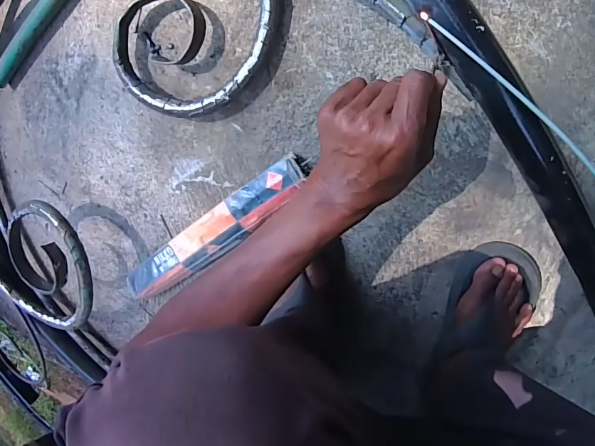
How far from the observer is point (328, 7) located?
1.346 feet

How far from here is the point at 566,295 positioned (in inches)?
18.90

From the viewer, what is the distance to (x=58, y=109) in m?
0.531

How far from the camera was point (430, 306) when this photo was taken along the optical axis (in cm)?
51.8

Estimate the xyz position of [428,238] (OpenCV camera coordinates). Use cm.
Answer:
(14.7, 1.9, 48.2)

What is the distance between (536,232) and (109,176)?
1.774 ft

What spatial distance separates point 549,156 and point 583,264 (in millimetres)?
126

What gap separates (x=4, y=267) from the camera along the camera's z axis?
0.622 m

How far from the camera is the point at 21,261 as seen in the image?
0.526m

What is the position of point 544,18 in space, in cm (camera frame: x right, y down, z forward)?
(25.5, -20.6, 36.4)

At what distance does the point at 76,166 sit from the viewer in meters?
0.555

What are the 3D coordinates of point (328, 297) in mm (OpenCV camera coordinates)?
(34, 86, 500)

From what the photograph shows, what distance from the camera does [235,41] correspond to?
0.445 metres

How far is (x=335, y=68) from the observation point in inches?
17.10
